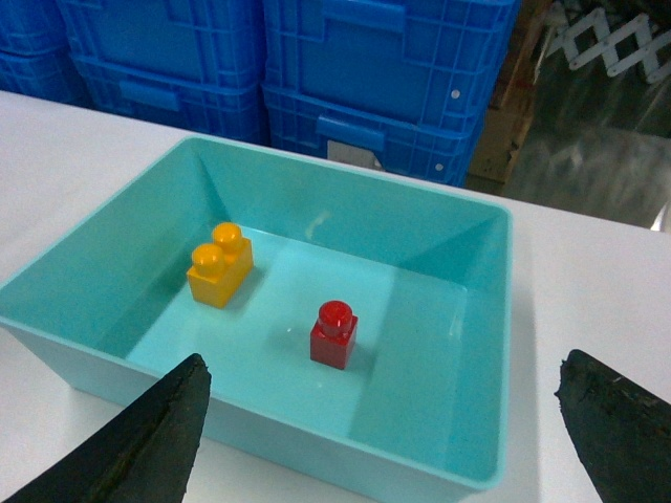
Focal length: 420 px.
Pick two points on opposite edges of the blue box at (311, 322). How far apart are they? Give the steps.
Actual size ≈ 31.6 cm
Edge pixels: (34, 259), (508, 367)
Apparent size = √((508 − 34)² + (367 − 259)²) = 486 px
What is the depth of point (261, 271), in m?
0.422
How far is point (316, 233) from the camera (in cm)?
44.3
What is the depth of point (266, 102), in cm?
64.4
